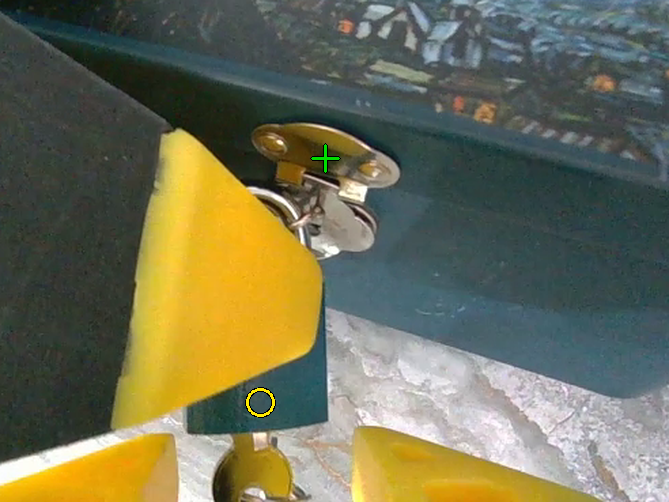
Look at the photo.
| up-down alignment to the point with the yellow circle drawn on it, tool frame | Up by 13 millimeters |
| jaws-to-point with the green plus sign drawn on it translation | Right by 10 millimeters / up by 48 millimeters / forward by 18 millimeters |
